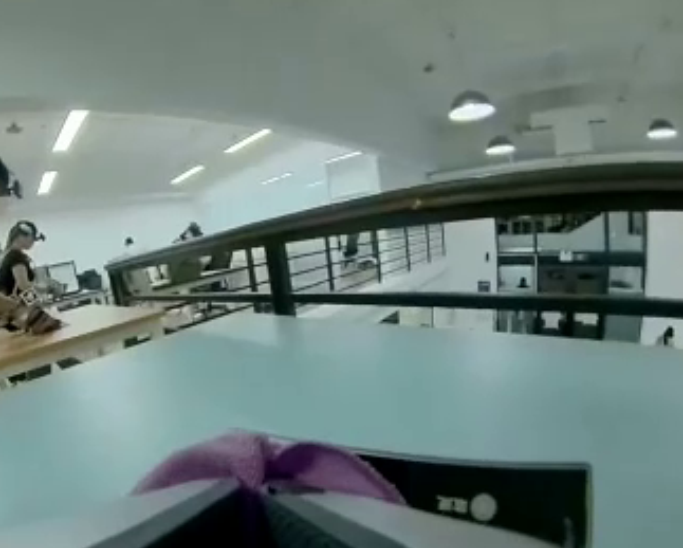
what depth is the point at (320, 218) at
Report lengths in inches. Estimated at 32 in.
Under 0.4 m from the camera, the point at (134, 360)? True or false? False.
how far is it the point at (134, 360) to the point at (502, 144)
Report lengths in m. Around 6.17 m.
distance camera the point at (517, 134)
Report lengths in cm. I'd estimate 525 cm.
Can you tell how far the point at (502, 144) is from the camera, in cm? Close to 529 cm.
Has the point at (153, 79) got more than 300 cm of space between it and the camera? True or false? False.
